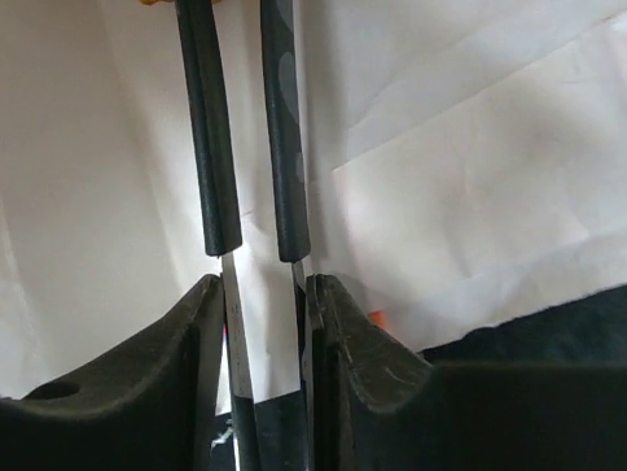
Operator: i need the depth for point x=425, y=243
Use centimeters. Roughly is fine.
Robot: 15 centimeters.
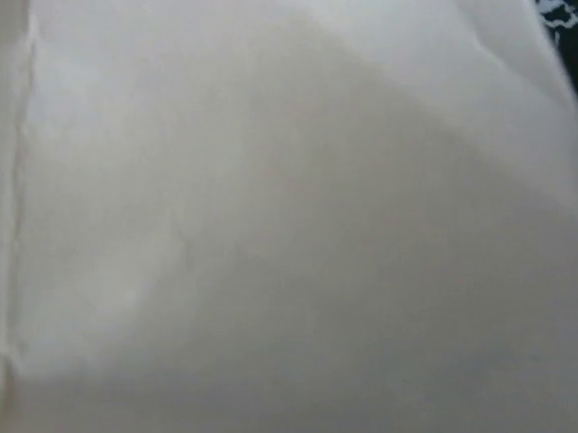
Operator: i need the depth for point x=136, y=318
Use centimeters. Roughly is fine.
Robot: 10 centimeters.
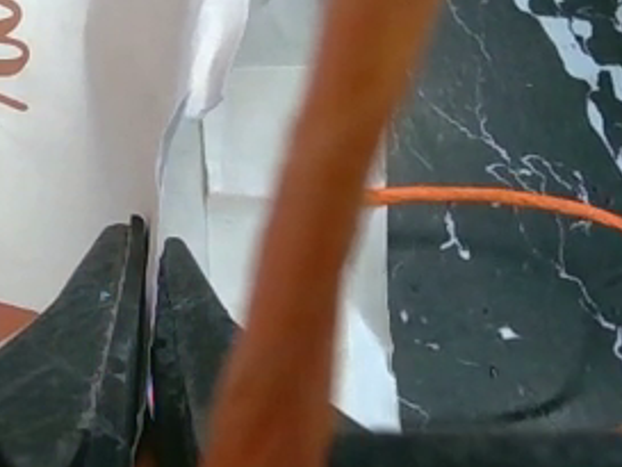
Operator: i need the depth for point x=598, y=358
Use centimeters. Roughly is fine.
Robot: 34 centimeters.
